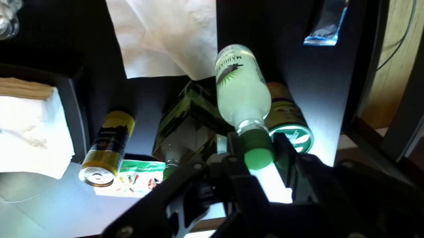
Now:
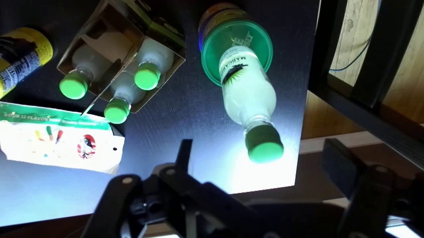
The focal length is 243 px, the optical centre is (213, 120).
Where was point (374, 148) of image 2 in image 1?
hidden
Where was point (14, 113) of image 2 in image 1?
hidden
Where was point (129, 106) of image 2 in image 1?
hidden
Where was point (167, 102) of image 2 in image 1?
hidden
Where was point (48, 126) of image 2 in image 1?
[128, 173]
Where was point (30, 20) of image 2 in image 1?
[118, 104]
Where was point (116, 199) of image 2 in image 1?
on the gripper
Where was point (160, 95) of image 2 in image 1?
hidden
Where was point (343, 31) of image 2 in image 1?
hidden
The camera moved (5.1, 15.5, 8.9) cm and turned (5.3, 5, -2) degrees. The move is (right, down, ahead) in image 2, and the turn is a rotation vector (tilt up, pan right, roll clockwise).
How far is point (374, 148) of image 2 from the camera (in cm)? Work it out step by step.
Same point in image 1: hidden, so can't triangulate
Estimated depth ~ 148.6 cm
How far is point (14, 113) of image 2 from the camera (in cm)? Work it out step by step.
Same point in image 1: hidden, so can't triangulate
Estimated depth ~ 42.4 cm
